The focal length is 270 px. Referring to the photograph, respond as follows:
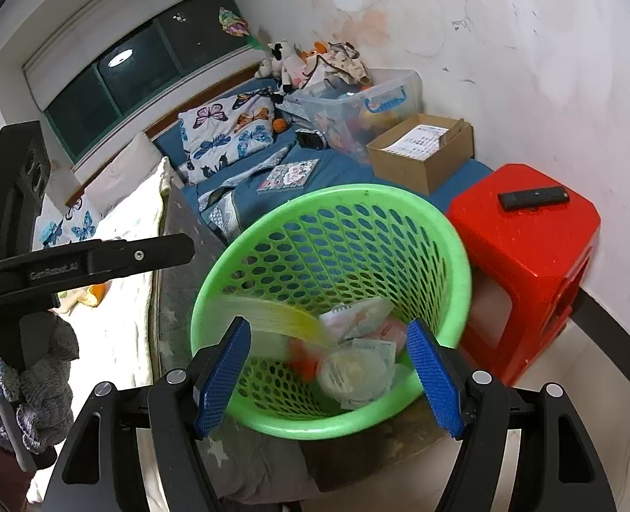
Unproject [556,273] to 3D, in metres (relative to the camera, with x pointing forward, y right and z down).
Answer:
(0.301, 0.372, 0.029)

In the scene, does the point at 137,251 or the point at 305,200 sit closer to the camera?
the point at 137,251

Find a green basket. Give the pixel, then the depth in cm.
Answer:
(455, 249), 20.1 cm

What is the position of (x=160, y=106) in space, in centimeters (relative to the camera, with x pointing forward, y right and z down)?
(179.0, -132.4, -124.6)

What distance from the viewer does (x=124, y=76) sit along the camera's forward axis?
5.187 ft

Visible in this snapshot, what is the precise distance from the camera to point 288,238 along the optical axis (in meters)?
0.351

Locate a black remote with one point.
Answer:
(533, 198)

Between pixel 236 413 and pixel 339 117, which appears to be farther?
pixel 339 117

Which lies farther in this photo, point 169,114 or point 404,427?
point 169,114

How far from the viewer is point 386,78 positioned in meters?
0.820

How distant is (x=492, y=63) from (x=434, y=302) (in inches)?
23.91

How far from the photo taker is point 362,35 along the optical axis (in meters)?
0.779

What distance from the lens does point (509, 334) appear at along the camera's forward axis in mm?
425

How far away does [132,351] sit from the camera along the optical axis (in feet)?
0.707

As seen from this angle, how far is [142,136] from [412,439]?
6.055 ft

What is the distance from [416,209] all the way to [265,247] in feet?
0.614

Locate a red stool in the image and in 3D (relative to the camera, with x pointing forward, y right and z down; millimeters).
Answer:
(526, 240), at (358, 353, -25)

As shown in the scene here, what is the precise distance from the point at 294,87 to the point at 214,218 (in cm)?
84.4

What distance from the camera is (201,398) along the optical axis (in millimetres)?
67

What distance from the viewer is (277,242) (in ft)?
1.140
